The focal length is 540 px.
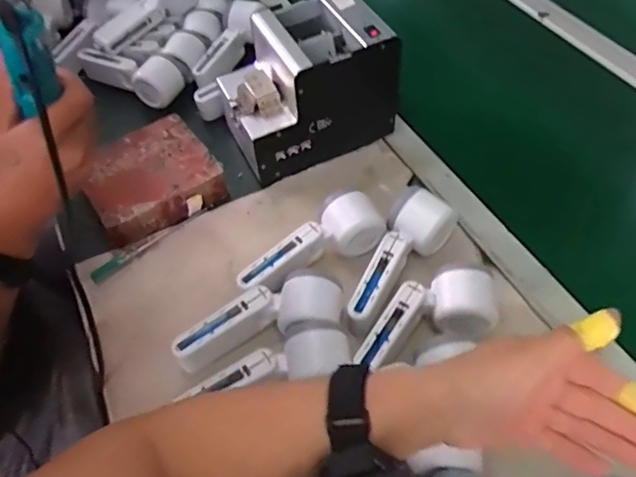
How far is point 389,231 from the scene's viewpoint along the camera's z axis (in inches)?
21.70

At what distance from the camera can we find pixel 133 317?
1.783 ft

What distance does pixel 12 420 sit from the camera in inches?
21.92

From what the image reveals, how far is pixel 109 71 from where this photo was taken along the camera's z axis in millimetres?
718

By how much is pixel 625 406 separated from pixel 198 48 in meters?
0.639

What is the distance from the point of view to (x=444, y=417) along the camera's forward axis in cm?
32.1

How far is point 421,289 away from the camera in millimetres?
514

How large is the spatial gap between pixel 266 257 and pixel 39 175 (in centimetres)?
21.9

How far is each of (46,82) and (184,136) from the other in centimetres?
26.2

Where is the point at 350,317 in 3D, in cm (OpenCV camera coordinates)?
(3.0, 7.4, 50.8)

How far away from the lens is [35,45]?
1.127 ft

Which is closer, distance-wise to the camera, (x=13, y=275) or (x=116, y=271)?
(x=13, y=275)

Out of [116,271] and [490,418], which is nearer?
[490,418]

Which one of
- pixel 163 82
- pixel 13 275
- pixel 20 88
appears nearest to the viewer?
pixel 20 88

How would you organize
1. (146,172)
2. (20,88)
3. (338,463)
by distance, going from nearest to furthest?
(338,463) → (20,88) → (146,172)

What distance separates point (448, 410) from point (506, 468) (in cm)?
14.3

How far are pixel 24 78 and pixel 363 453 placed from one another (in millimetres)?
318

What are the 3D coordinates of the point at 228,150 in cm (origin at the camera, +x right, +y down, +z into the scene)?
(-11.8, -11.5, 70.5)

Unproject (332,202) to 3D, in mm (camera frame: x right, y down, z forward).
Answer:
(15, -37, 560)

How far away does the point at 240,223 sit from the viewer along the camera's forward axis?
0.616m

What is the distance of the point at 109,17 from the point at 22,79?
0.416 meters

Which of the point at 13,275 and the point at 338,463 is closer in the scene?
the point at 338,463

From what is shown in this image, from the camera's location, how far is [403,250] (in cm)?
54.0
